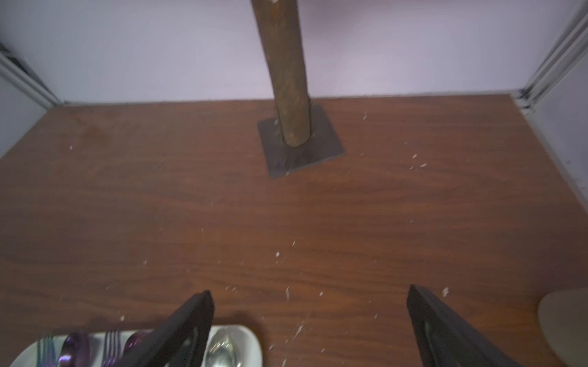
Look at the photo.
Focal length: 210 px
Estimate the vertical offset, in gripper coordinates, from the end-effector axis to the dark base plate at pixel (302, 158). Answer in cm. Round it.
Down 4 cm
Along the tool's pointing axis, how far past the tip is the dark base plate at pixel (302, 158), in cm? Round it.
29 cm
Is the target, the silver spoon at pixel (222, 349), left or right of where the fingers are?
Left
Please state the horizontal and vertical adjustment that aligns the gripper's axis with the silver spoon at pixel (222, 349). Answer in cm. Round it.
Left 10 cm / down 19 cm
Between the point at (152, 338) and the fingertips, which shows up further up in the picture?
The fingertips
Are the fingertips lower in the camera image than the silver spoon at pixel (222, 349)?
No
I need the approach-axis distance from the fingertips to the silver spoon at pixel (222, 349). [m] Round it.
0.08 m
